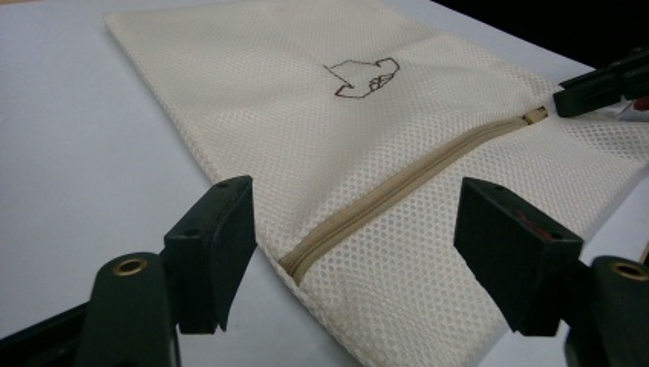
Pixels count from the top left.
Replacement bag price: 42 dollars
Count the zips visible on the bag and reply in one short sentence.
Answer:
There is one zip visible on the bag.
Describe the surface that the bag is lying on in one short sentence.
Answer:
The bag is lying on a smooth, plain white surface.
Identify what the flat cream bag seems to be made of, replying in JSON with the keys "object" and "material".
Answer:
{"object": "flat cream bag", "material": "mesh fabric"}
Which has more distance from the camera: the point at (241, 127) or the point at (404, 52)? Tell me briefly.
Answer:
Probably the point at (404, 52).
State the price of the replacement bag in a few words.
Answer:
42 dollars
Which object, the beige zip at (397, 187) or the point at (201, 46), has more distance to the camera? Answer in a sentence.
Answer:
I think the point at (201, 46).
